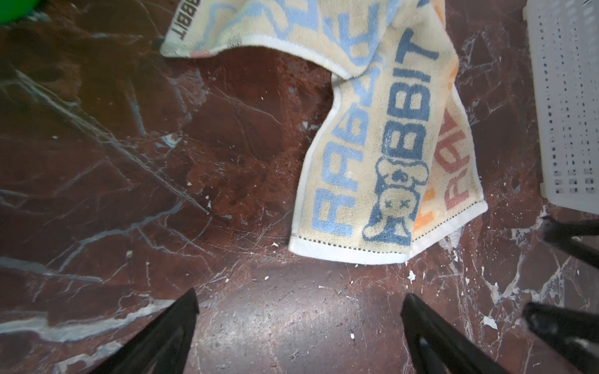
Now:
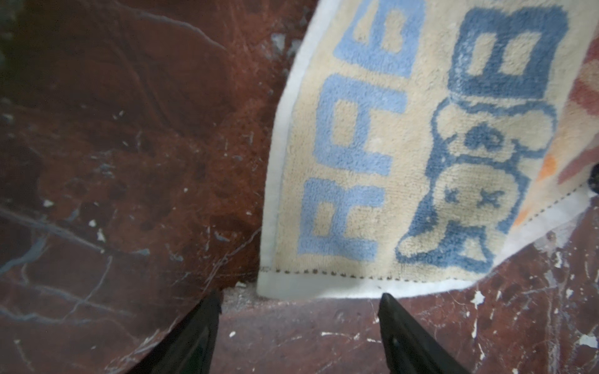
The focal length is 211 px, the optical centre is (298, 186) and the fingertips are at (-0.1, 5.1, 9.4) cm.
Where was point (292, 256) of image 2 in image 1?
[307, 230]
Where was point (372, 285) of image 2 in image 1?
[350, 252]
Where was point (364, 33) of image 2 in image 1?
[343, 126]
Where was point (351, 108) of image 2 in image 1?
[338, 156]
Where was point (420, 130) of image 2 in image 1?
[370, 170]
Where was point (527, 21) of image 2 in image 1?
[410, 128]
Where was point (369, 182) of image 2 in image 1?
[347, 193]
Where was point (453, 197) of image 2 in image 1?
[389, 205]
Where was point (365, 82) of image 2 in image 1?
[344, 146]
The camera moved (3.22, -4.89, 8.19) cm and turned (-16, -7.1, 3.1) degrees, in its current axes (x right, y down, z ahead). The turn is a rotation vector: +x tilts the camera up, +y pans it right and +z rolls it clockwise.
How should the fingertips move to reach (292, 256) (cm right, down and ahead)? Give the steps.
Match in image 1: (307, 230)
Lens distortion: small
With the camera's turn undone = (307, 230) rotated by (16, 7.1, -3.1) degrees = (334, 169)
Disparity in y = 169 - 256 = -87 px
Pixels from centre = 169 - 186 = -17 px
Depth = (focal length * move down - pixels from centre * move ahead) / disparity = (211 * (-4.89) - (-17) * 8.19) / (-87) = (-1031.79 - (-139.23)) / (-87) = -892.56 / (-87) = 10.3 cm
Right of the camera: about -0.3 cm
Down from the camera: about 3.2 cm
From the fingertips = (right, down, depth) - fingertips = (-0.3, 3.2, 10.3) - (-0.1, 5.1, 9.4) = (-0.2, -1.9, 0.9) cm
Between the fingers? no
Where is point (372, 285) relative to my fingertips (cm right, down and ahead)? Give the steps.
Match in image 1: (350, 252)
Lens distortion: small
With the camera's turn undone = (350, 252) rotated by (16, 7.1, -3.1) degrees = (378, 189)
Disparity in y = 189 - 285 = -96 px
Pixels from centre = 189 - 186 = 3 px
Depth = (focal length * move down - pixels from centre * move ahead) / disparity = (211 * (-4.89) - 3 * 8.19) / (-96) = (-1031.79 - 24.57) / (-96) = -1056.36 / (-96) = 11.0 cm
Right of the camera: about 3.8 cm
Down from the camera: about 4.8 cm
From the fingertips = (right, down, depth) - fingertips = (3.8, 4.8, 11.0) - (-0.1, 5.1, 9.4) = (3.9, -0.3, 1.6) cm
Between the fingers? maybe
